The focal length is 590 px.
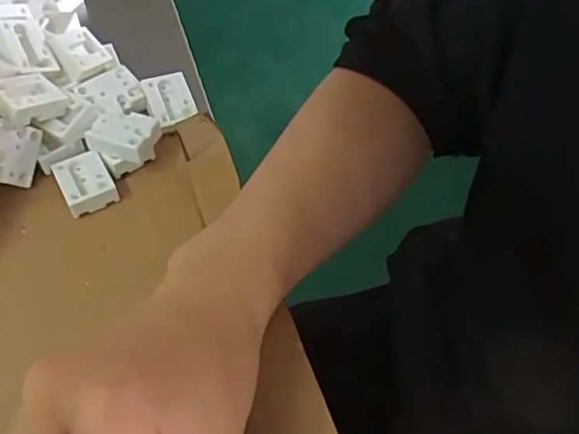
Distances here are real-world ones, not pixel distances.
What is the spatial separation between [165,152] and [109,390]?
0.727 feet

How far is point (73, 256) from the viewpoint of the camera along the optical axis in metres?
0.333

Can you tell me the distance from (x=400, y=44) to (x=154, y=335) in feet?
0.737

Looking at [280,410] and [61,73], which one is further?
[61,73]

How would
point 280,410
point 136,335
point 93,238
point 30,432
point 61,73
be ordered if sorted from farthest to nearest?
point 61,73, point 93,238, point 280,410, point 136,335, point 30,432

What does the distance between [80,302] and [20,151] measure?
0.322 feet

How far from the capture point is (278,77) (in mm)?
1911

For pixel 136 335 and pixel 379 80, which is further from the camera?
pixel 379 80

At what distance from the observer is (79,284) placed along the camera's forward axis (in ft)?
1.064

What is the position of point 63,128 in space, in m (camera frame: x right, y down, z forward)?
(-0.134, -0.053, 0.354)

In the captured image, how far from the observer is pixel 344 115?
338 mm

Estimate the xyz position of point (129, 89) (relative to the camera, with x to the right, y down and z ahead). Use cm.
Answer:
(-10.3, -8.2, 38.3)

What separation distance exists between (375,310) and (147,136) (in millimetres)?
271

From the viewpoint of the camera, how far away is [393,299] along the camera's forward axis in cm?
53.3

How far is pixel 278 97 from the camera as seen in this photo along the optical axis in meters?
1.862

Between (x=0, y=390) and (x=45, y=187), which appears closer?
(x=0, y=390)

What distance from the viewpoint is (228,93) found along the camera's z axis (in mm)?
1863

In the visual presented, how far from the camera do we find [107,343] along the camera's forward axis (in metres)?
0.207

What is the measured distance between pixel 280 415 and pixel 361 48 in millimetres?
219

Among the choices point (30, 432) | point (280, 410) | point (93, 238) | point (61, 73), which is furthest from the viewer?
point (61, 73)

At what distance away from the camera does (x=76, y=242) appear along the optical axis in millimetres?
338

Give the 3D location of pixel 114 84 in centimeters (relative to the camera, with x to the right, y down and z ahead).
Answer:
(-11.3, -8.6, 38.3)
